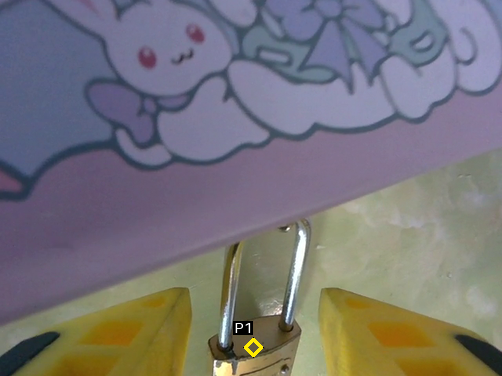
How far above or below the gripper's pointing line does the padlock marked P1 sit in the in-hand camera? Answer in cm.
down by 1.5 centimeters

